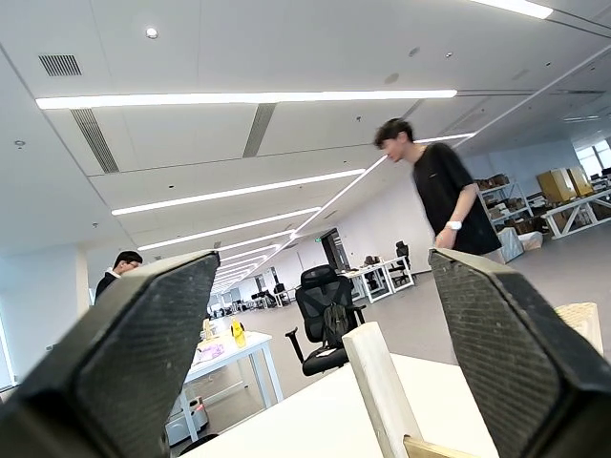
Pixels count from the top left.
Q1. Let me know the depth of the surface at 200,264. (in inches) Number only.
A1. 3.4

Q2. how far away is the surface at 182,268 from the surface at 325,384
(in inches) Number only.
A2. 32.2

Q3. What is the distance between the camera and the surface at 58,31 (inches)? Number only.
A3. 58.5

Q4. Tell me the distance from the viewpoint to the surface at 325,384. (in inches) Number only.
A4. 31.4

